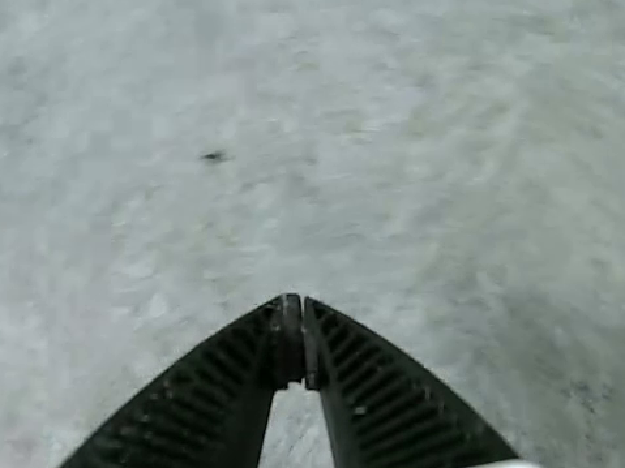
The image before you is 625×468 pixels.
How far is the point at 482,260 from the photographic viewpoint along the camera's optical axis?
20.5 cm

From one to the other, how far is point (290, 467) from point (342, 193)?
97 mm

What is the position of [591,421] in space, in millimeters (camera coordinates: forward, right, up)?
(195, 91, -61)

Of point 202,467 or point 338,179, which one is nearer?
point 202,467

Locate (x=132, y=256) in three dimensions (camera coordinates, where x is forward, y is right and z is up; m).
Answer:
(0.225, -0.067, -0.008)

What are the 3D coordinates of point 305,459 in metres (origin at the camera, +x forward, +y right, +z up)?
(0.207, -0.002, -0.077)

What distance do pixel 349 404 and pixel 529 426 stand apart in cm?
12.7

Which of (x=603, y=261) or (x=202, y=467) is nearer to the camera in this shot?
(x=202, y=467)

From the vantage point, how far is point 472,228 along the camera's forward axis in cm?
20.6

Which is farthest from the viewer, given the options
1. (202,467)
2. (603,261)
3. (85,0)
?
(85,0)

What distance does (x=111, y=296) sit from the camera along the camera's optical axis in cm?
22.4

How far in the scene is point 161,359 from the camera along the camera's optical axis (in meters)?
0.218

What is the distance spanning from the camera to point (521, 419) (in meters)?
0.198

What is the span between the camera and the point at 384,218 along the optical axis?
0.695ft

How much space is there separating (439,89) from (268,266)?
9.0cm

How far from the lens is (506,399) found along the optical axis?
19.9 cm

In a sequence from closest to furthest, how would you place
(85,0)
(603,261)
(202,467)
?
1. (202,467)
2. (603,261)
3. (85,0)

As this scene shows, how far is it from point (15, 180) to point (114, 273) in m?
0.056

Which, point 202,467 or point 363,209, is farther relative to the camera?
point 363,209

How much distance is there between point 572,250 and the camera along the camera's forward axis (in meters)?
0.201

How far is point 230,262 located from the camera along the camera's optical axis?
0.219 meters

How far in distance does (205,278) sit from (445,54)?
0.122m

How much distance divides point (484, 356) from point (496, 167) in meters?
0.066
